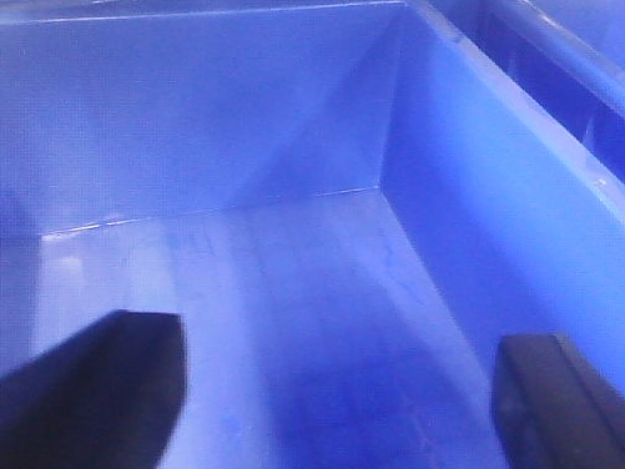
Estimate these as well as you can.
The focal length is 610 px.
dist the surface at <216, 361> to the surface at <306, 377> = 5.9 cm
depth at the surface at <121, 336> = 10.2 cm
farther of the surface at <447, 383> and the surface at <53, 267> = the surface at <53, 267>
